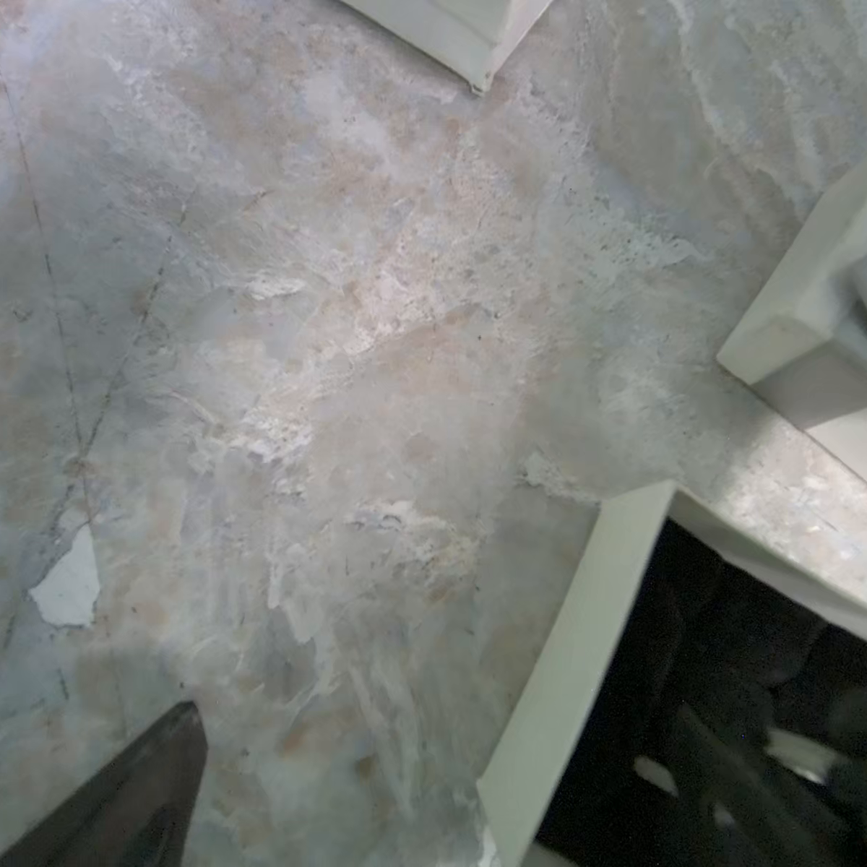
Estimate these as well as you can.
How much left-right adjustment before the fingers are lined up with the box at pixel (810, 363)? (in millimeters)
It's 95 millimeters right.

Measure how far the box at pixel (810, 363) sits above or below the gripper's centerline in the wrist view. (in millimeters)
I'd say 49 millimeters up.

how far till the fingertips are even with the box at pixel (810, 363)
(in millimeters)
Approx. 56 millimeters.

